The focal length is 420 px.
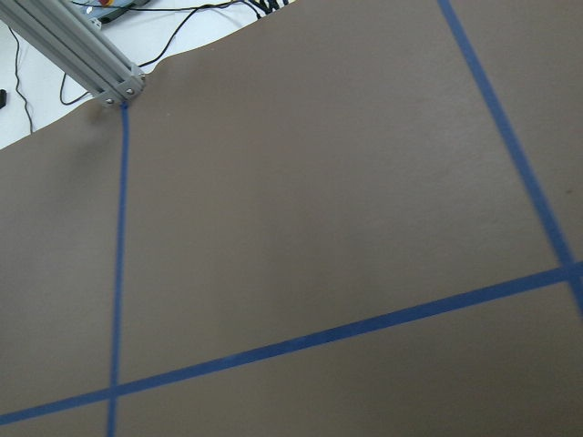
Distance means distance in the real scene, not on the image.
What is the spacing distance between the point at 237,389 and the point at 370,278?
14.5 cm

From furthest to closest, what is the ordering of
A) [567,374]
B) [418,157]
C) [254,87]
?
1. [254,87]
2. [418,157]
3. [567,374]

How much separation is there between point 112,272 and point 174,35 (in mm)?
507

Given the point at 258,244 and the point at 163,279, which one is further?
the point at 163,279

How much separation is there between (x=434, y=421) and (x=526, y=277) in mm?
121

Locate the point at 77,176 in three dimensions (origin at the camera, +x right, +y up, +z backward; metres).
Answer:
(-0.277, 0.053, -0.544)

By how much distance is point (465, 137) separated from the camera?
360 mm

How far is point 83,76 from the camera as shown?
52.3 centimetres

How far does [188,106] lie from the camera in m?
0.514

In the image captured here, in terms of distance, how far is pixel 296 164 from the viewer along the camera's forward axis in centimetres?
41.7

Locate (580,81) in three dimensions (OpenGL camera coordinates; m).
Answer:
(0.234, 0.110, -0.339)

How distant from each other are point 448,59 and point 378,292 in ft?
0.759

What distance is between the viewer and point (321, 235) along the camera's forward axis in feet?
1.235

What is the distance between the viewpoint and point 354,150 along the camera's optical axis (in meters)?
0.397

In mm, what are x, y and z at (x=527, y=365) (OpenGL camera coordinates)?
(158, -99, -280)

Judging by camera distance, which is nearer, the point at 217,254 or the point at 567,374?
the point at 567,374

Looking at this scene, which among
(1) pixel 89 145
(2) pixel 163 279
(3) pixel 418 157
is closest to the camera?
(3) pixel 418 157

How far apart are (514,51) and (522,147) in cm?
10.0

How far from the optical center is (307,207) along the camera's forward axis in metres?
0.393

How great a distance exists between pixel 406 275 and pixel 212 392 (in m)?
0.191

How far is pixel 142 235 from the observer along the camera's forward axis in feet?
1.510

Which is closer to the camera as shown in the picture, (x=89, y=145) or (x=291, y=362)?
(x=291, y=362)

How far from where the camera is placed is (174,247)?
17.20 inches
